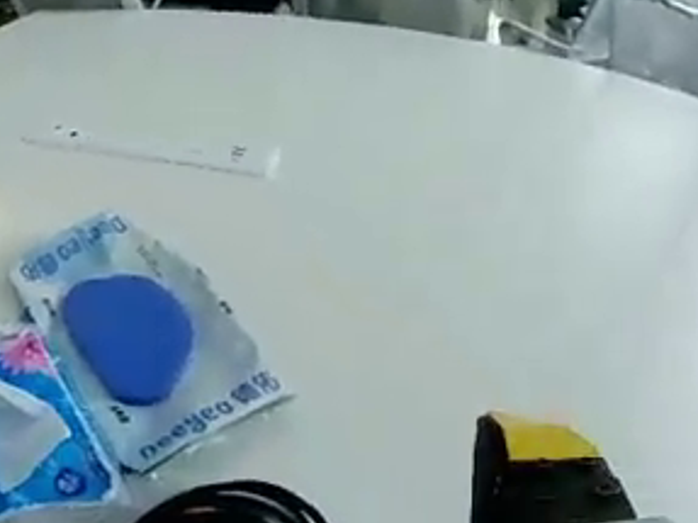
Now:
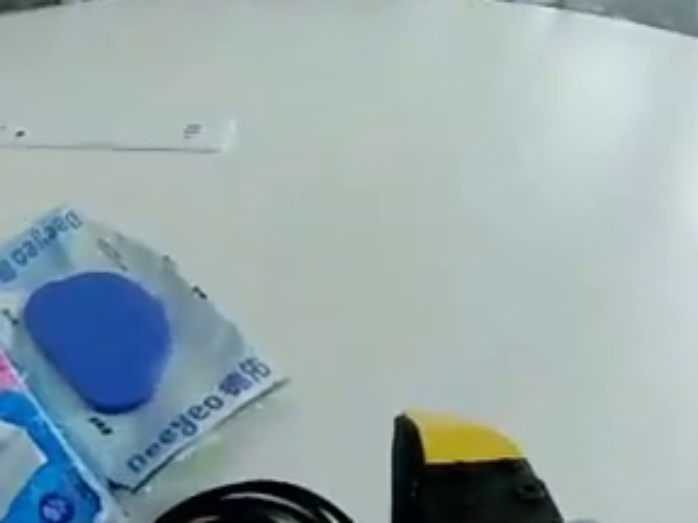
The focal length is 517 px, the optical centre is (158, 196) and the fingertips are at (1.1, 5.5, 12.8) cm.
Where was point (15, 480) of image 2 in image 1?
[38, 451]
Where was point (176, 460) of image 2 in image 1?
[183, 453]
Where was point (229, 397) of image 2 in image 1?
[239, 404]
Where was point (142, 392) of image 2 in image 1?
[161, 390]
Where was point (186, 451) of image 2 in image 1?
[193, 446]
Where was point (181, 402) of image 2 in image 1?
[195, 403]
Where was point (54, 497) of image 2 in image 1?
[69, 471]
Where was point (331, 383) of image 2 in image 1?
[333, 403]
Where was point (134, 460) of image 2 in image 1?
[146, 449]
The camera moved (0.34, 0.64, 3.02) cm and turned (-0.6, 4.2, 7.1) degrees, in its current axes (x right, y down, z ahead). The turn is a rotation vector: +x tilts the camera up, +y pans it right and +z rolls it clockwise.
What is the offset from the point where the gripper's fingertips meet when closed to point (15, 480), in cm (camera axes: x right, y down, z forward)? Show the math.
Match in image 1: (38, 451)
Lens distortion: too large to triangulate
Depth ~ 18.3 cm
Right of the camera ~ -5.8 cm
Down from the camera ~ 11.6 cm
Offset = (right, down, depth) - fingertips = (-5.8, 11.6, 18.3) - (1.1, 5.5, 12.8) = (-6.9, 6.1, 5.5) cm
Between the fingers? no
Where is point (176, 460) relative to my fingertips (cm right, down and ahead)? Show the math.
Match in image 1: (183, 453)
Lens distortion: significant, but it mostly cancels in the depth
Without the rotation = (183, 453) rotated by (0.6, -4.2, -7.1) degrees = (176, 443)
Shift in y = 443 - 460 = -17 px
Pixels from centre = 443 - 196 = 247 px
Depth = (focal length * move down - pixels from centre * move ahead) / shift = (517 * 0.64 - 247 * 3.02) / (-17) = (330.88 - 745.94) / (-17) = -415.06 / (-17) = 24.4 cm
Right of the camera ~ 0.9 cm
Down from the camera ~ 13.8 cm
Offset = (right, down, depth) - fingertips = (0.9, 13.8, 24.4) - (1.1, 5.5, 12.8) = (-0.2, 8.3, 11.6) cm
Between the fingers? no
